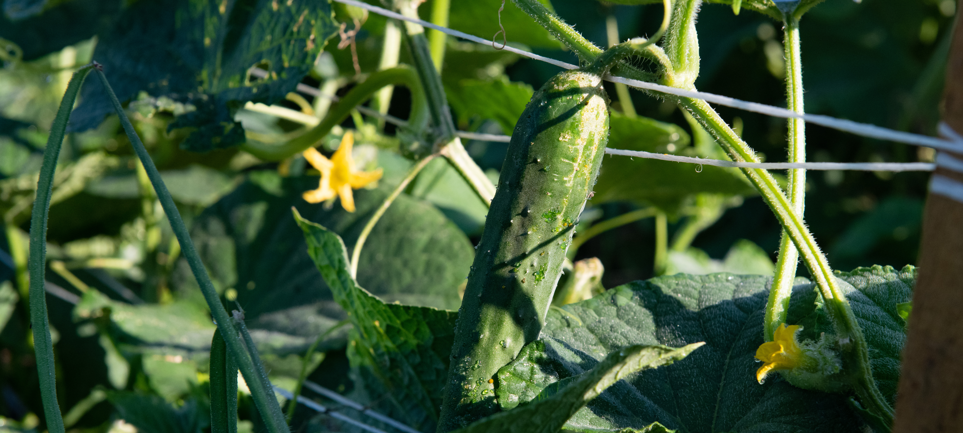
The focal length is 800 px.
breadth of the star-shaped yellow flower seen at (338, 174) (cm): 3.8
